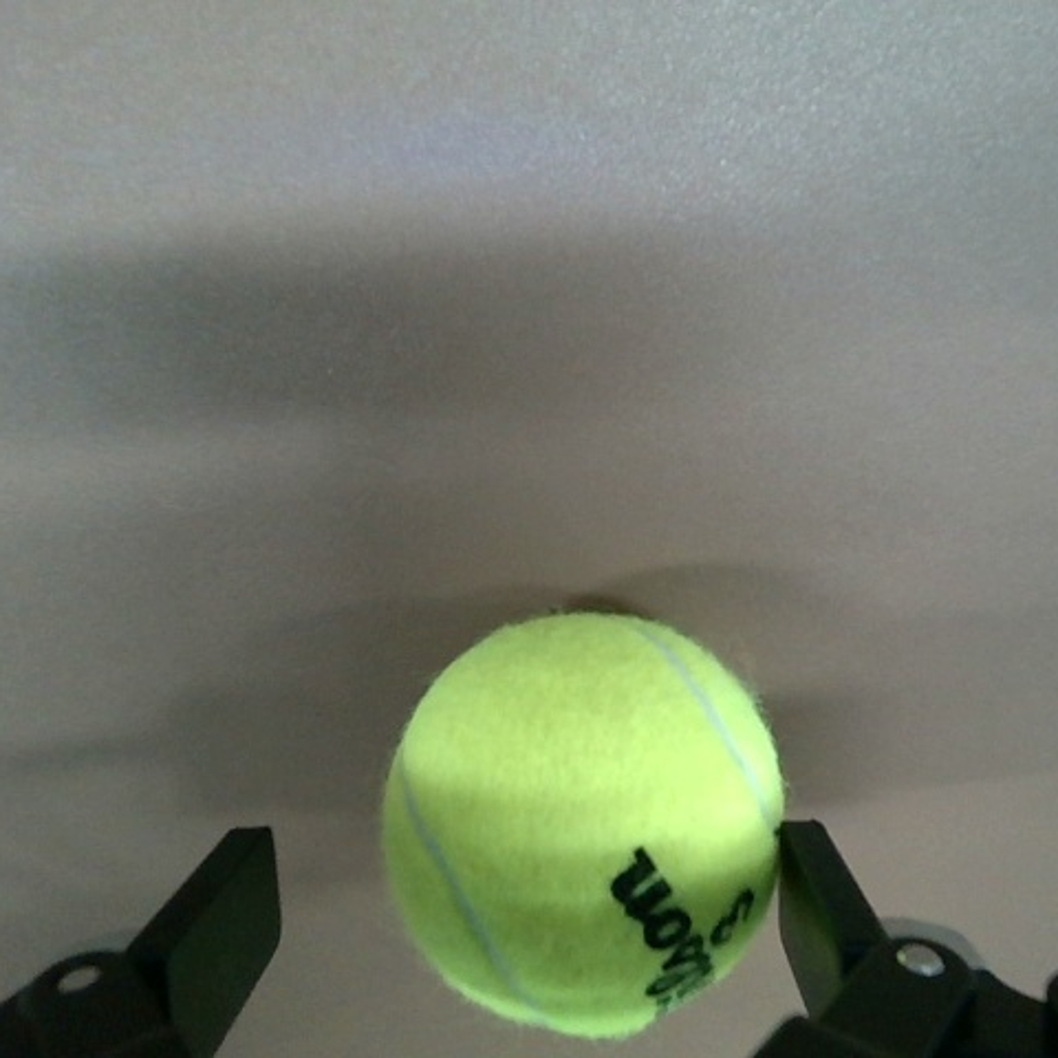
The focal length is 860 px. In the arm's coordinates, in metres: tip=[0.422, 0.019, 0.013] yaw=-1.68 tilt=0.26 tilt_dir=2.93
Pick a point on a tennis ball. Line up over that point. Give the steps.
Tennis ball: at (587, 792)
Where the gripper would land: (528, 842)
Offset right in the picture ~ 0.012 m
Offset up in the picture ~ 0.035 m
Picture right, in the arm's axes = (cos(yaw), sin(yaw)) = (cos(-1.68), sin(-1.68)) = (-0.109, -0.994)
Picture up, in the arm's axes = (-sin(yaw), cos(yaw)) = (0.994, -0.109)
Move = offset right * picture right + offset up * picture up = 0.012 * (-0.109, -0.994) + 0.035 * (0.994, -0.109) = (0.033, -0.016) m
Target = tip + move = (0.422, 0.019) + (0.033, -0.016) = (0.455, 0.003) m
Distance to move = sqrt(0.033**2 + (-0.016)**2) = 0.037 m
Already lined up (within 0.02 m)? 0.037 >= 0.02, so no
